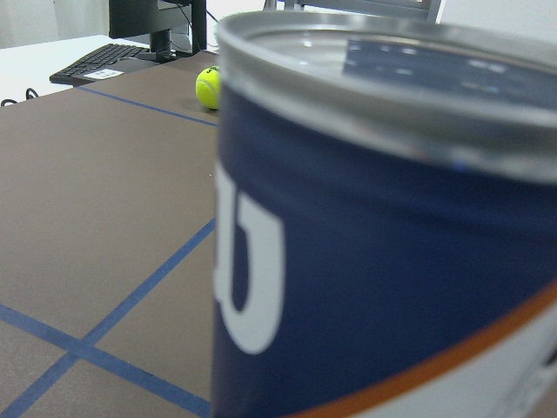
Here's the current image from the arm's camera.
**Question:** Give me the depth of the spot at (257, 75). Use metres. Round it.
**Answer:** Maybe 0.14 metres.

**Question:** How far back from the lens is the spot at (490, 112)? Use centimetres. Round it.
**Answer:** It's roughly 13 centimetres from the lens.

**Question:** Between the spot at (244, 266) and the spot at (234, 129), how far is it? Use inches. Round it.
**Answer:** I get 2 inches.

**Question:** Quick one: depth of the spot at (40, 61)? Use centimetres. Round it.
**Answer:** Depth: 115 centimetres.

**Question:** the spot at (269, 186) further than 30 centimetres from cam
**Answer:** No

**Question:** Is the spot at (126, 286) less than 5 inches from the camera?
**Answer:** No

